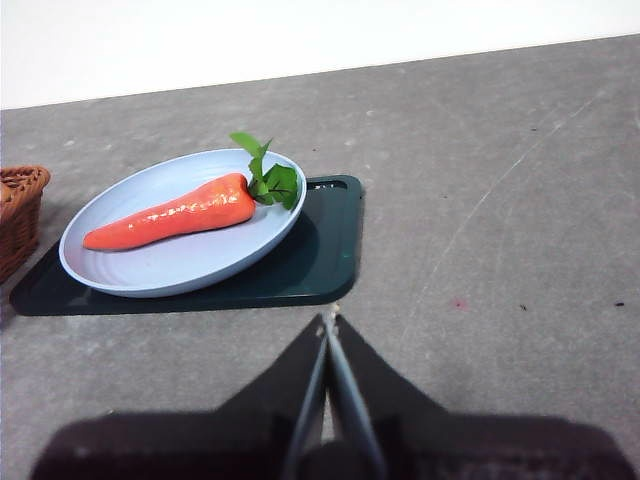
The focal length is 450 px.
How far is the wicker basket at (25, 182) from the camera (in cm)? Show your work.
Physical span ≈ 8.7 cm
Edges: (22, 263), (25, 166)
Apparent span = √((25 - 22)² + (263 - 166)²) = 97 px
Depth = focal length × physical span / apparent span = 450 × 8.7 / 97 = 40.4 cm
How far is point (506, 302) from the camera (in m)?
0.274
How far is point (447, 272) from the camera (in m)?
0.304
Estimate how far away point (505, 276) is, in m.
0.291
